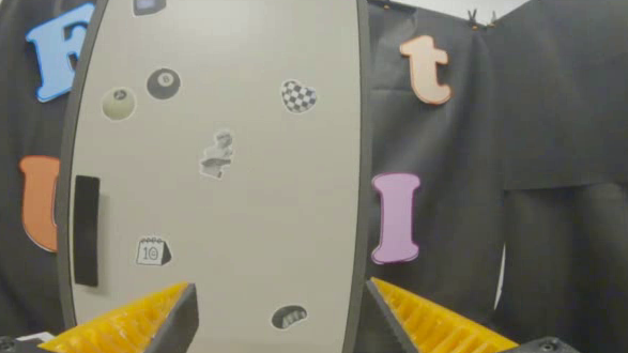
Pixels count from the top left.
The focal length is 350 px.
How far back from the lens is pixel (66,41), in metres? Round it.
about 0.83 metres
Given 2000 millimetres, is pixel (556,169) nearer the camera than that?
yep
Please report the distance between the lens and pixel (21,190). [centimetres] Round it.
about 75 centimetres
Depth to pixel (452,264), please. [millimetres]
about 1083 millimetres
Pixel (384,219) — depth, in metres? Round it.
about 1.03 metres
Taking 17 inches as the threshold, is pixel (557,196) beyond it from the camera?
yep
